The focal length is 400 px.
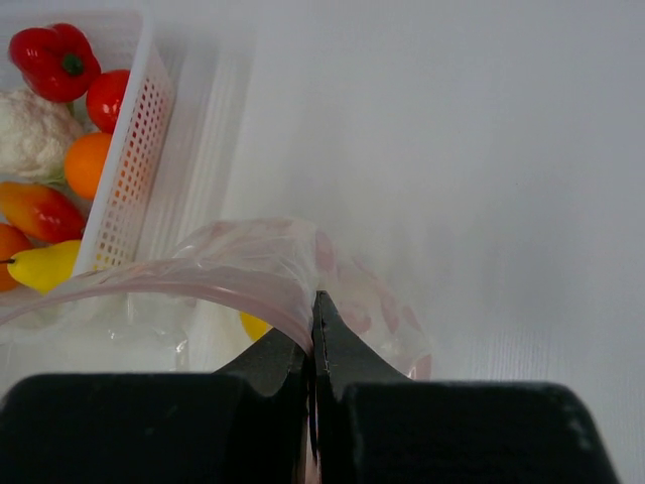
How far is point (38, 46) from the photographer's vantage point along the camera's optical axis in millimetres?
390

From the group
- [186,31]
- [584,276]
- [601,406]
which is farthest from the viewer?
[186,31]

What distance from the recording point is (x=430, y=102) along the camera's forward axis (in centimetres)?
40.5

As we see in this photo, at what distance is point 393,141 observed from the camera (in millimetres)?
404

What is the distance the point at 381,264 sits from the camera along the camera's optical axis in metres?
0.38

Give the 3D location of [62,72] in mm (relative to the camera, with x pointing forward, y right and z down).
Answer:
(406, -270, -181)

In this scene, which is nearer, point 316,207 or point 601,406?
point 601,406

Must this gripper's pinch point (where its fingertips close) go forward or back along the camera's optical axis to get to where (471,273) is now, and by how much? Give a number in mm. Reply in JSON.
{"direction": "forward", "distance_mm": 208}

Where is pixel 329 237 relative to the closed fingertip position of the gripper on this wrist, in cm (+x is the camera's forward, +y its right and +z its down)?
(24.6, 1.0, -2.8)

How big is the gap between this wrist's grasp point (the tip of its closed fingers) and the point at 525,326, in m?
0.26

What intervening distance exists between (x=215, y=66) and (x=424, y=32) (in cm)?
24.9

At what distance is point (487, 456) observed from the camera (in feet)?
0.10

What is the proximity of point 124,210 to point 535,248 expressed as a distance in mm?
394

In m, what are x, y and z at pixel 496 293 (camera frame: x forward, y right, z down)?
(0.348, 0.154, 0.043)

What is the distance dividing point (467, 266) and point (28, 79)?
0.48 m

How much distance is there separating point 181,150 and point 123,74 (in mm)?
98

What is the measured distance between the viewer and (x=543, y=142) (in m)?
0.37

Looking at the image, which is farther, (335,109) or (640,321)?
(335,109)

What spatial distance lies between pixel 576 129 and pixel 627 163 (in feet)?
0.17

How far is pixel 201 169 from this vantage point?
0.45 m

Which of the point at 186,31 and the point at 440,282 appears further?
the point at 186,31

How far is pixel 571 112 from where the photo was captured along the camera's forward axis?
370mm

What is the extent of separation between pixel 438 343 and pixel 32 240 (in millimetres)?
453

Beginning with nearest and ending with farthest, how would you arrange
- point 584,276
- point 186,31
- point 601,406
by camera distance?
point 601,406
point 584,276
point 186,31

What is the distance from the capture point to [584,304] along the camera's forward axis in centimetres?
33.0

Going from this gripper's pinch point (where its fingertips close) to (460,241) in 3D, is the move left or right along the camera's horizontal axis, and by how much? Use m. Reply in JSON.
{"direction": "right", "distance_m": 0.131}

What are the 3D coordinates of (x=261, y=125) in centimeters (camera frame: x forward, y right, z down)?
(44.5, -6.9, -13.5)
